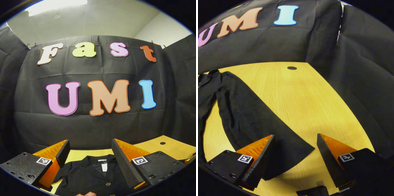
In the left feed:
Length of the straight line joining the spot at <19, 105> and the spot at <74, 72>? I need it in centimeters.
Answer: Approx. 66.8 centimeters
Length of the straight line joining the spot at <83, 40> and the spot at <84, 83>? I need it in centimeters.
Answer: Approx. 59.1 centimeters
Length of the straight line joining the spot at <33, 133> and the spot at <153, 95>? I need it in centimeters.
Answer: Approx. 116.9 centimeters
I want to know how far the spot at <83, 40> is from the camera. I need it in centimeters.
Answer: Approx. 73.2 centimeters
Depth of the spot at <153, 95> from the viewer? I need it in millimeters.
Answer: Approx. 662 millimeters
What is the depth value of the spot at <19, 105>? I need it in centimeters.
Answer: Approx. 58.4 centimeters
